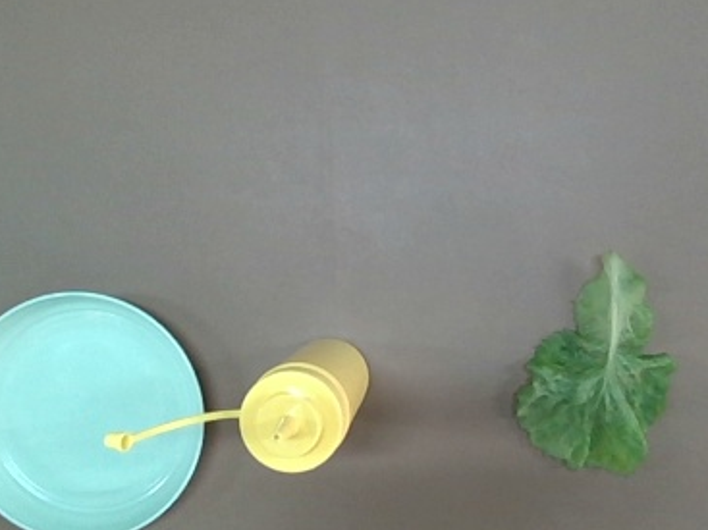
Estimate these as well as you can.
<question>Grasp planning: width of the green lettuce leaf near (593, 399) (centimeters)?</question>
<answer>10.6 cm</answer>
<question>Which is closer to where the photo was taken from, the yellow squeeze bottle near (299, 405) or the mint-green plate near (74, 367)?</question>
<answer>the yellow squeeze bottle</answer>
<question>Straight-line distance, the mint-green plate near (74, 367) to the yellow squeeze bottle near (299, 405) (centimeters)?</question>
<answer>26.4 cm</answer>
